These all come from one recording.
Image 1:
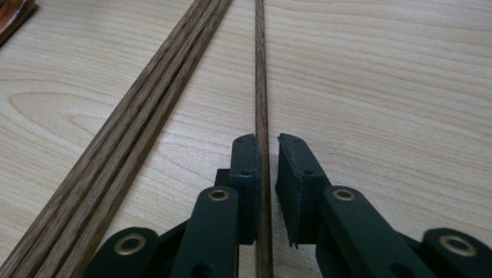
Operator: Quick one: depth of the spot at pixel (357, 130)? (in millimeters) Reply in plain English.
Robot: The range from the camera to the spot at pixel (357, 130) is 122 mm.
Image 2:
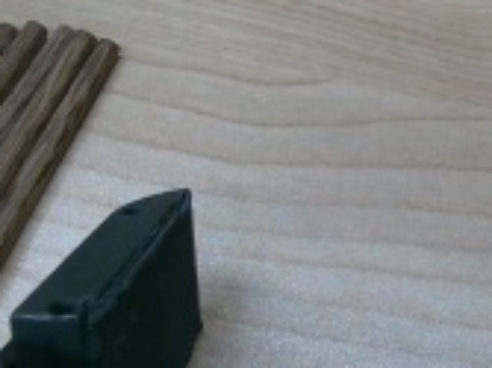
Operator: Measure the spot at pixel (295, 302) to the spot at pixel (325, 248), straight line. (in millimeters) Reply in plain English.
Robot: A straight line from the spot at pixel (295, 302) to the spot at pixel (325, 248) would be 11 mm long.
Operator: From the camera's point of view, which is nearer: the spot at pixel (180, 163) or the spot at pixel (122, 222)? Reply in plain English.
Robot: Of the spot at pixel (180, 163) and the spot at pixel (122, 222), nearest the camera position is the spot at pixel (122, 222).
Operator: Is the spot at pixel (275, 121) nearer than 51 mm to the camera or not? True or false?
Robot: false
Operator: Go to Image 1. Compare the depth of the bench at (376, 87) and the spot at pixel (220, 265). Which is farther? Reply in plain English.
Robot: Out of the bench at (376, 87) and the spot at pixel (220, 265), the one further from the camera is the bench at (376, 87).
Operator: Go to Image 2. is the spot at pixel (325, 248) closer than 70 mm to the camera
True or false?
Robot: false
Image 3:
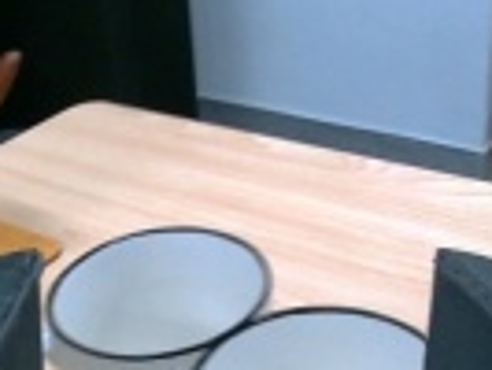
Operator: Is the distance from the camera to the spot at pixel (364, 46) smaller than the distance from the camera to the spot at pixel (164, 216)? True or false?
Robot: false
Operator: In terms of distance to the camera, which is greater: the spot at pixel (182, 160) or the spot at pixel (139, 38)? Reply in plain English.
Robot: Comparing the spot at pixel (139, 38) and the spot at pixel (182, 160), the more distant object is the spot at pixel (139, 38).
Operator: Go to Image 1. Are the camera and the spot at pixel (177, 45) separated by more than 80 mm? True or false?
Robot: true
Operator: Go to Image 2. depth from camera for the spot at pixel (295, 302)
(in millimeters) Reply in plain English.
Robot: The spot at pixel (295, 302) lies at roughly 107 mm from the camera.
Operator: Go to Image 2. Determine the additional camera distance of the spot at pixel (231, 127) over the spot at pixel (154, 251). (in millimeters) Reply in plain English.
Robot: Behind the spot at pixel (154, 251), at a greater camera distance, sits the spot at pixel (231, 127), by 49 mm.
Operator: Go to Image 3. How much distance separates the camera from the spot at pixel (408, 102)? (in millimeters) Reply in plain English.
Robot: The z-distance from the camera to the spot at pixel (408, 102) is 1769 mm.
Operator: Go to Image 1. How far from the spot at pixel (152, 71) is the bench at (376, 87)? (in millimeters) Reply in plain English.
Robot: Going straight from the bench at (376, 87) to the spot at pixel (152, 71) covers 119 mm.
